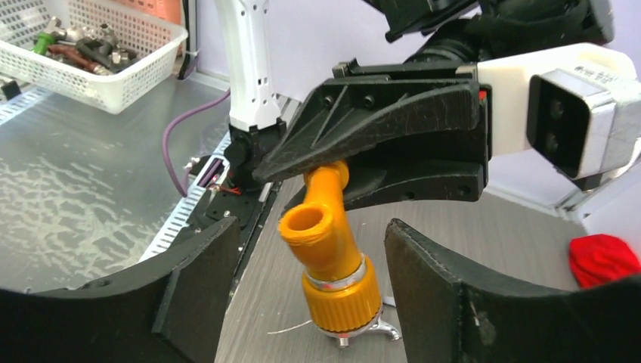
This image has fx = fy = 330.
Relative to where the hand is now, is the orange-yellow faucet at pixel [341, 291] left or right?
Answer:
Hmm, right.
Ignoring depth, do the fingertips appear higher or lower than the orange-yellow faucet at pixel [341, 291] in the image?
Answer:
The fingertips are higher in the image.
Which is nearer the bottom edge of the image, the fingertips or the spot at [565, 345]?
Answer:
The spot at [565, 345] is closer to the bottom edge than the fingertips.
